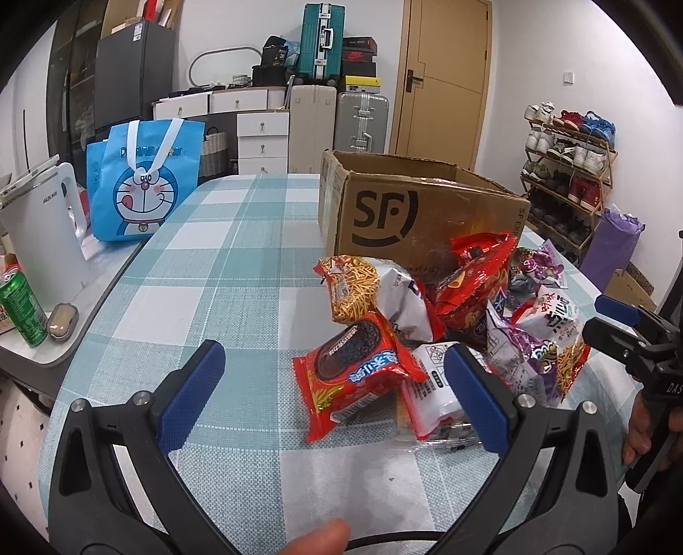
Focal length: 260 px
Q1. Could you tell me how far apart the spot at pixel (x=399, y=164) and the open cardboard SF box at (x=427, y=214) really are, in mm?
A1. ~152 mm.

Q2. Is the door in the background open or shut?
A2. Shut

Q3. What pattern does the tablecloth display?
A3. The tablecloth displays a checked pattern.

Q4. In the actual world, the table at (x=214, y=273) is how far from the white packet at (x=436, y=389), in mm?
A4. ~225 mm.

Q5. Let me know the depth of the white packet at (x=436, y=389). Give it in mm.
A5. ~117 mm.

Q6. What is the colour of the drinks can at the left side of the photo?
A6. Green

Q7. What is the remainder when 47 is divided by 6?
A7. Five

